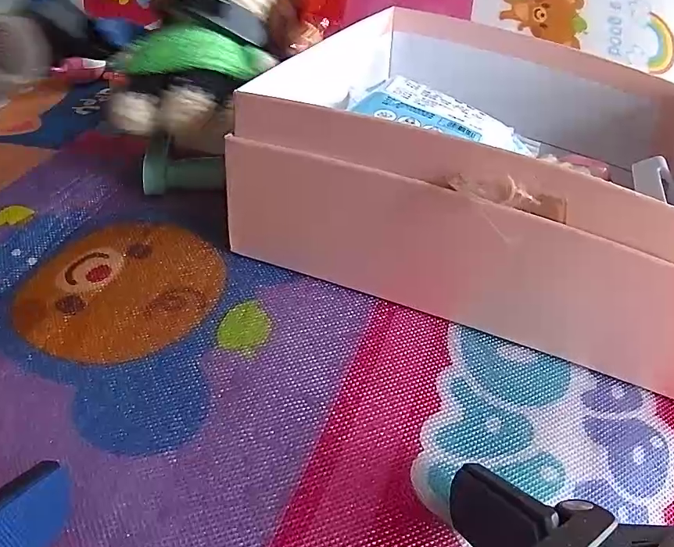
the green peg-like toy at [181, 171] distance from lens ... 26 cm
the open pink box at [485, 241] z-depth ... 18 cm
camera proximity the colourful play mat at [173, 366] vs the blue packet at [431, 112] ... the colourful play mat
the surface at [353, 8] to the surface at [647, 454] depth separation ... 28 cm
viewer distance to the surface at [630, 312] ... 18 cm
